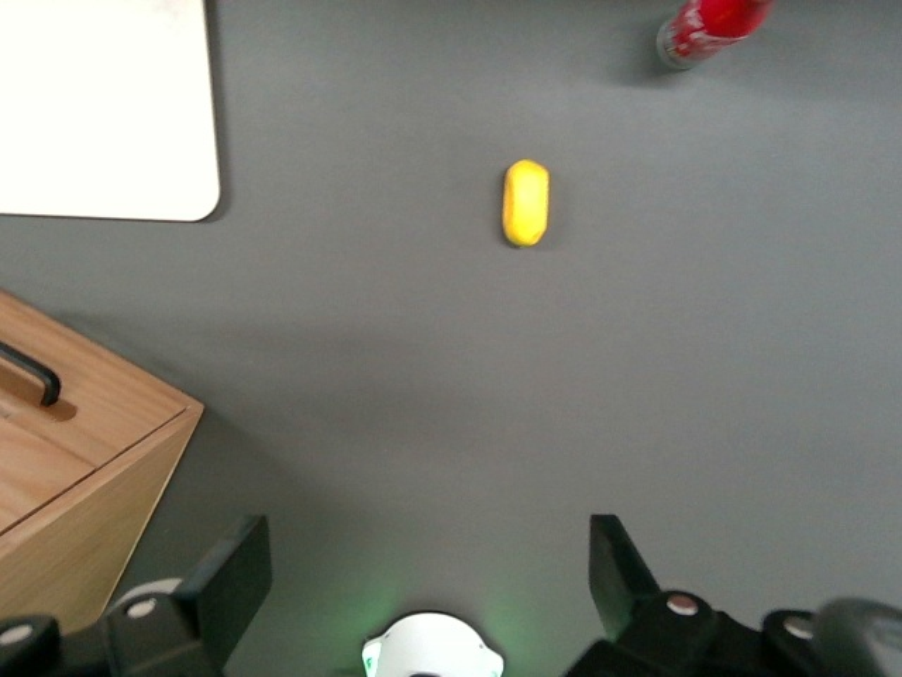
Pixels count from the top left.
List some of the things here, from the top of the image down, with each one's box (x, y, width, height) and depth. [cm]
1. white rectangular board: [0, 0, 220, 221], 55.3 cm
2. yellow oblong object: [502, 159, 48, 88], 52.1 cm
3. wooden box: [0, 292, 203, 340], 43.7 cm

